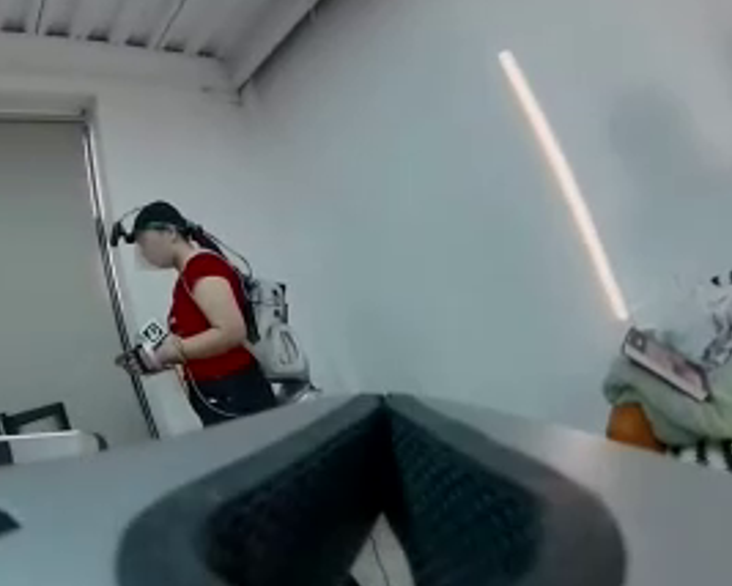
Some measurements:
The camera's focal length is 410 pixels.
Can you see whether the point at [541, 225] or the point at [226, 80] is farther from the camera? The point at [226, 80]
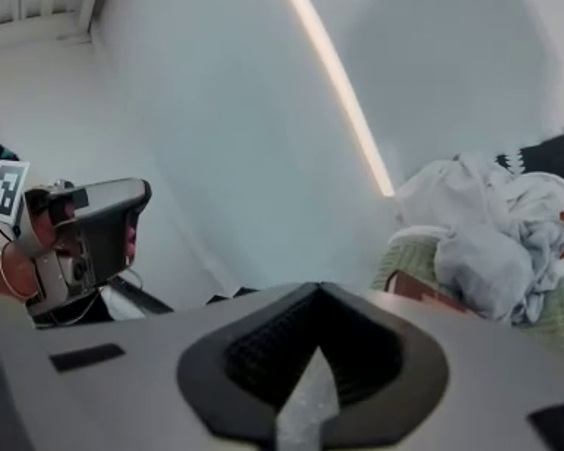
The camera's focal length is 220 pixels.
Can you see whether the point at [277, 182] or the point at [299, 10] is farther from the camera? The point at [277, 182]
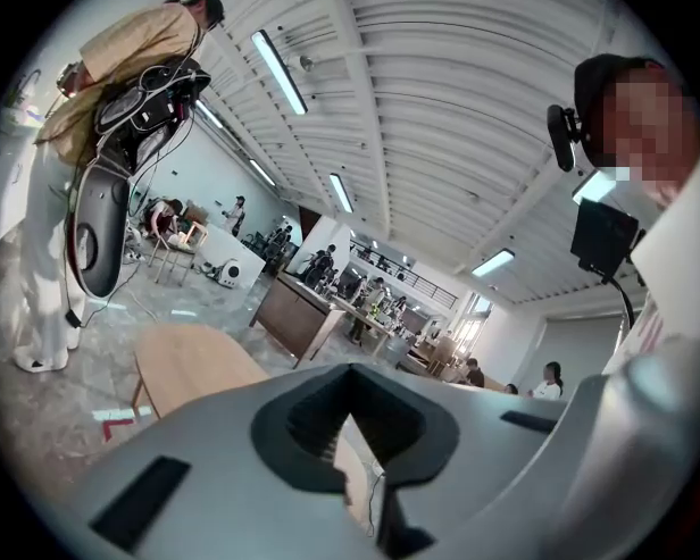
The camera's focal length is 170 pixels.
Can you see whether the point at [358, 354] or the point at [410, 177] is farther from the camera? The point at [358, 354]
